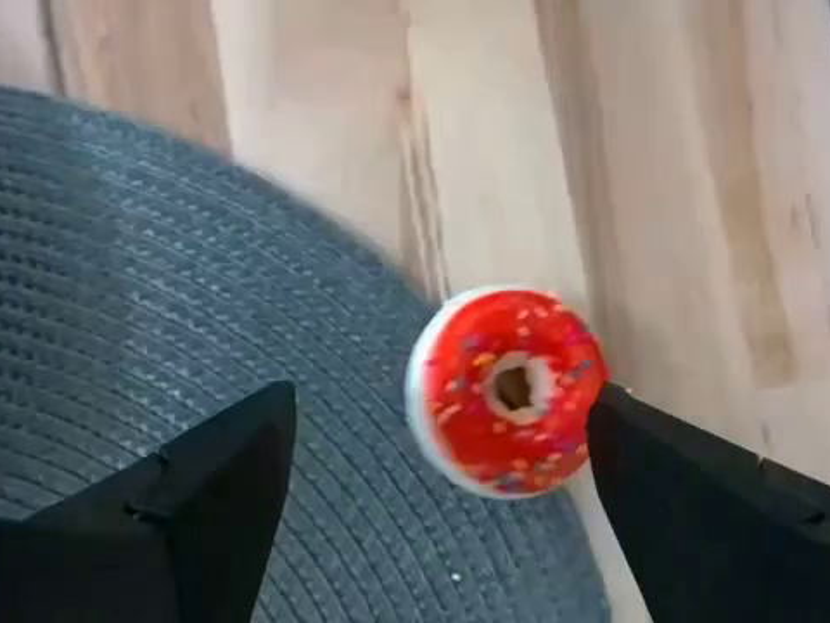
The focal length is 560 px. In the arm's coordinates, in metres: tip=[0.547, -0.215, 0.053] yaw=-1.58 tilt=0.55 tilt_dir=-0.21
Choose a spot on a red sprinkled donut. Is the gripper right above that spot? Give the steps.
Red sprinkled donut: at (509, 390)
Going straight down, the gripper lands at: (452, 415)
Gap right in the picture ≈ 0.012 m
Gap up in the picture ≈ 0.004 m
Picture right, in the arm's axes = (cos(yaw), sin(yaw)) = (cos(-1.58), sin(-1.58)) = (-0.009, -1.000)
Picture up, in the arm's axes = (-sin(yaw), cos(yaw)) = (1.000, -0.009)
Move = gap right × picture right + gap up × picture up = 0.012 × (-0.009, -1.000) + 0.004 × (1.000, -0.009) = (0.004, -0.012) m
New position = tip + move = (0.547, -0.215) + (0.004, -0.012) = (0.551, -0.227) m
Distance to move = √(0.004² + (-0.012)²) = 0.013 m
Lined up (within 0.02 m)? 0.013 < 0.02, so yes
